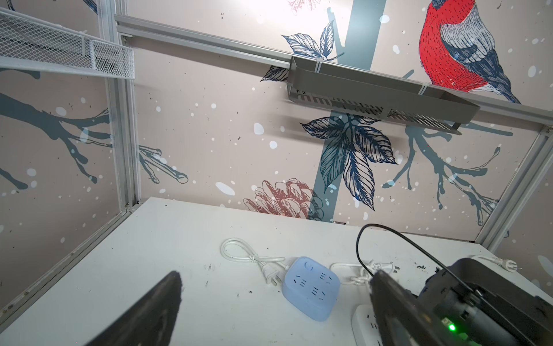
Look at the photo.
- point-to-point distance the spot at pixel (59, 118)–the spot at pixel (64, 289) (inches): 11.3
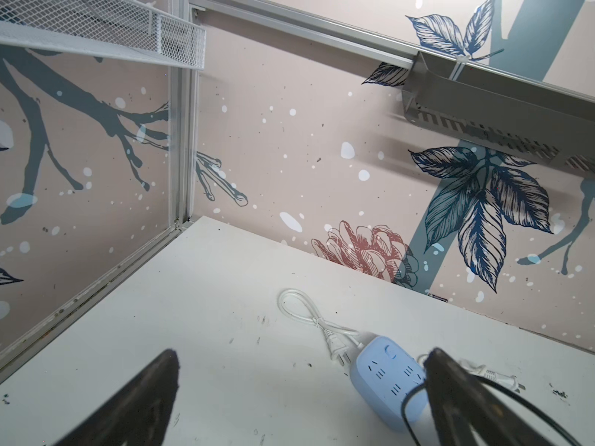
- point-to-point distance the spot at pixel (411, 81)–the spot at pixel (234, 124) (inches): 13.8
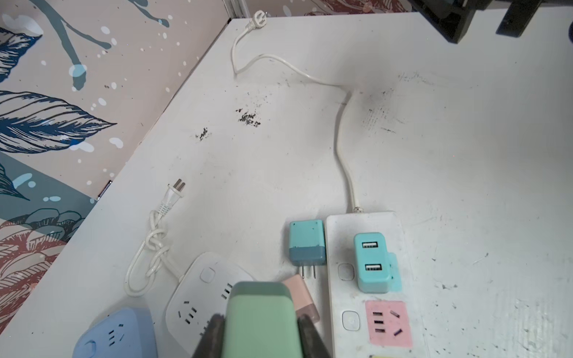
- point-to-point distance the spot at pixel (422, 227)–the spot at pixel (231, 46) (inches): 20.6
